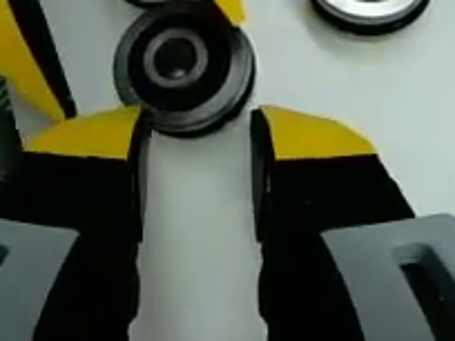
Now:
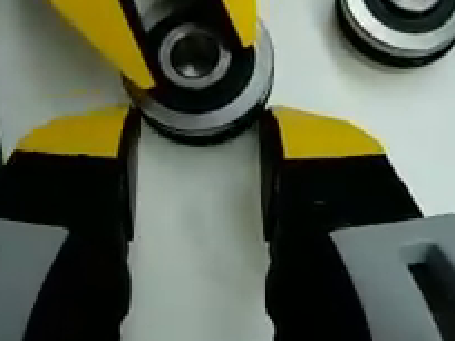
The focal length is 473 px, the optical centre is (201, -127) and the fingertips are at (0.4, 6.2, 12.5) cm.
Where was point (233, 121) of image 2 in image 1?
[219, 112]
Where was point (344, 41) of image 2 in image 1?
[316, 17]
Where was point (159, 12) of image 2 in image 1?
[143, 23]
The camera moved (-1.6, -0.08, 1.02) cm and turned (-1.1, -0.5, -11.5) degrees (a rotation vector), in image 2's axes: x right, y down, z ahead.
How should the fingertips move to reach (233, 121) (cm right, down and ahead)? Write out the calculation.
Match in image 1: (219, 112)
Lens distortion: too large to triangulate
Estimated depth ≈ 11.0 cm
Right of the camera ≈ 0.8 cm
Down from the camera ≈ 6.4 cm
From the fingertips = (right, down, depth) − fingertips = (0.8, 6.4, 11.0) − (0.4, 6.2, 12.5) = (0.4, 0.2, -1.5) cm
Would closing now pinch that exact spot? yes
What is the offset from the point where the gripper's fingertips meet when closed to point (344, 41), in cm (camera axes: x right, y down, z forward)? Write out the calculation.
Match in image 1: (316, 17)
Lens distortion: too large to triangulate
Estimated depth ≈ 13.6 cm
Right of the camera ≈ 4.5 cm
Down from the camera ≈ 5.2 cm
From the fingertips = (right, down, depth) − fingertips = (4.5, 5.2, 13.6) − (0.4, 6.2, 12.5) = (4.1, -1.0, 1.1) cm
Would closing now pinch that exact spot? maybe
